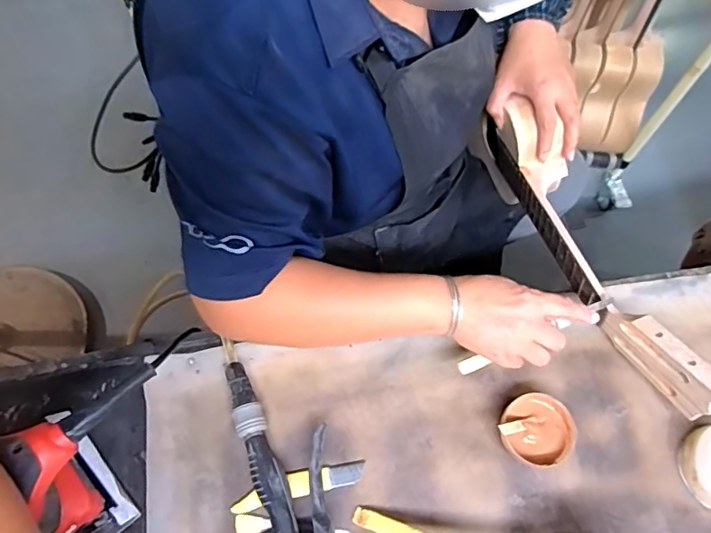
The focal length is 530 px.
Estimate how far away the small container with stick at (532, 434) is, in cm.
52.5
